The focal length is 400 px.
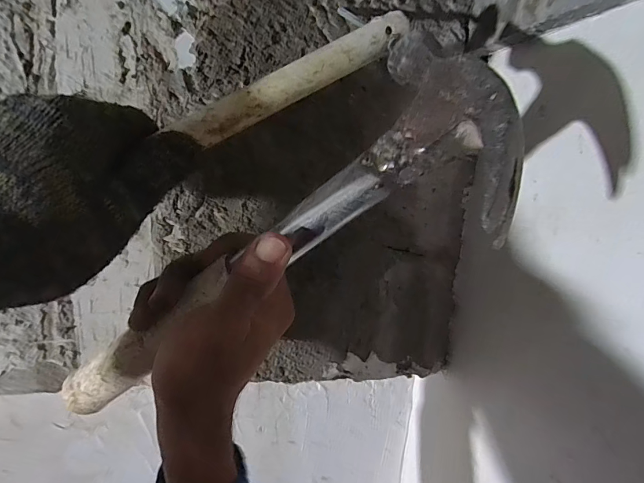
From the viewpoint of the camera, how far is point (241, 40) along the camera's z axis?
275 mm

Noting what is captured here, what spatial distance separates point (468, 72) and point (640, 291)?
0.137 m

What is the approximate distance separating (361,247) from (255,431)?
0.234 meters

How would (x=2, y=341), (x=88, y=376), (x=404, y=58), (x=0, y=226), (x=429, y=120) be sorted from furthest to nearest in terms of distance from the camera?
(x=2, y=341) > (x=88, y=376) > (x=404, y=58) > (x=429, y=120) > (x=0, y=226)

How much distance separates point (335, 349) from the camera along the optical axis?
34.1 cm

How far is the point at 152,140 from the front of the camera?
20.7 cm

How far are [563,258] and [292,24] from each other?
0.235 meters

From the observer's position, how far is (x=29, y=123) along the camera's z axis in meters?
0.172

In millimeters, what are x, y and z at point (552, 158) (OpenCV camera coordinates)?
(145, -52, 254)

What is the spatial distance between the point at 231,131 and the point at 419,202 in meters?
0.170

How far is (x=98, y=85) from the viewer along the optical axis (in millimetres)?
266

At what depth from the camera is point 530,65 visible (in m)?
0.278

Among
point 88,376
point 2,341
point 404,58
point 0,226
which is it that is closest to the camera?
point 0,226

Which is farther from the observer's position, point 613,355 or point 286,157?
point 286,157

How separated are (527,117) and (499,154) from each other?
0.143 m

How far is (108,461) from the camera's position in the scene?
383mm

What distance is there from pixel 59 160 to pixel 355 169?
0.138 meters

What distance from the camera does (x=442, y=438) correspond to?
1.241ft

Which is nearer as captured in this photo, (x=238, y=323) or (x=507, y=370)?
(x=238, y=323)

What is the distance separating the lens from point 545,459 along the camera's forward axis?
0.254m

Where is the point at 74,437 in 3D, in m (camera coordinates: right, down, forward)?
(-0.237, 0.187, 0.374)

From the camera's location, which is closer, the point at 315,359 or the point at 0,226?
the point at 0,226

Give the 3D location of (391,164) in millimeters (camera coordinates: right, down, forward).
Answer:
(34, -38, 198)
